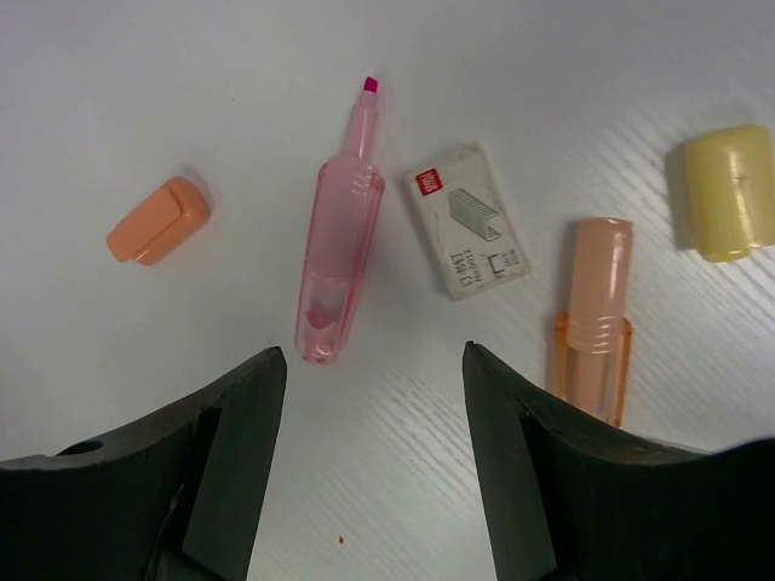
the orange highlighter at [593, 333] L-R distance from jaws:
Right 8 cm
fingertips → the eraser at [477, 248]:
6 cm
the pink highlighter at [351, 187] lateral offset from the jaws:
Left 1 cm
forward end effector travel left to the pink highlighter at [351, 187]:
7 cm
